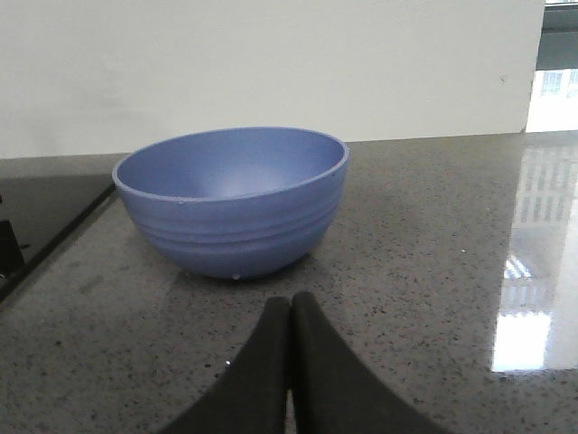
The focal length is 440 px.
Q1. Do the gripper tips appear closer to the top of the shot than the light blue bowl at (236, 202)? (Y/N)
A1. N.

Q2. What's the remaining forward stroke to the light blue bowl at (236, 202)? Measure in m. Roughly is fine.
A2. 0.11

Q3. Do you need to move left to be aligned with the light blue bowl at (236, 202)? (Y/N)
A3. Y.

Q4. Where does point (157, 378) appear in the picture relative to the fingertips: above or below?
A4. Below.

